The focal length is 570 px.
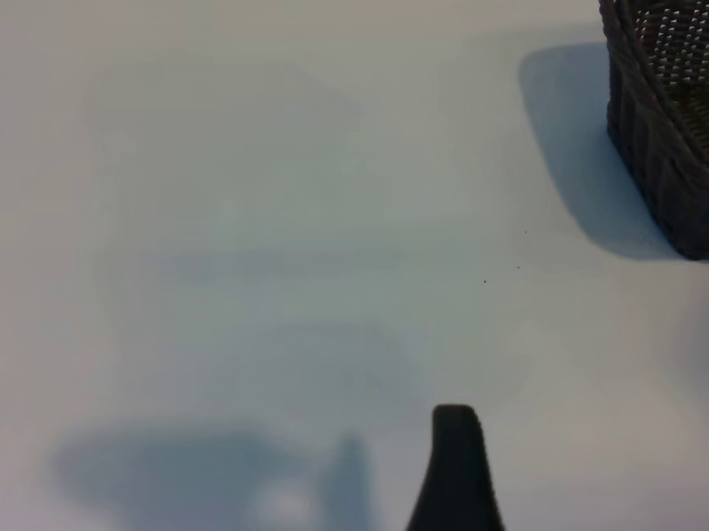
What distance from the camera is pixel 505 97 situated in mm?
376

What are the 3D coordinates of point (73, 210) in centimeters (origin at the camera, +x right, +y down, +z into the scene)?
(-16.1, -2.2, 32.2)

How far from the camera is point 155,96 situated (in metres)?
0.368

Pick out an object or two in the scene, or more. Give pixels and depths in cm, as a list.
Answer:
- basket (665,145): 27.7 cm

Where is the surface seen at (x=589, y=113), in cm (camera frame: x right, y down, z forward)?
(14.7, -8.9, 37.2)

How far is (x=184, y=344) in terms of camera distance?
0.284 metres

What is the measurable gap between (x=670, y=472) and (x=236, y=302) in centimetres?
21.9

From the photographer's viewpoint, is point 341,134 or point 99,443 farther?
point 341,134

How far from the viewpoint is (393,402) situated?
0.891 ft

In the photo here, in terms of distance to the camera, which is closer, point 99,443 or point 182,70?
point 99,443

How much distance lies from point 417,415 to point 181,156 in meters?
0.204

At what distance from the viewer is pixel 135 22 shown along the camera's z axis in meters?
0.402

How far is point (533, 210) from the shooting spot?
13.02 inches

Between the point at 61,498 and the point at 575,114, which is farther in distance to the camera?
the point at 575,114

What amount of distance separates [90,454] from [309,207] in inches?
6.43

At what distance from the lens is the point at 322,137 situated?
35.4cm

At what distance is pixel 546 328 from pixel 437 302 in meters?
0.057

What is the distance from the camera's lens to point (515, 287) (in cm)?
30.5
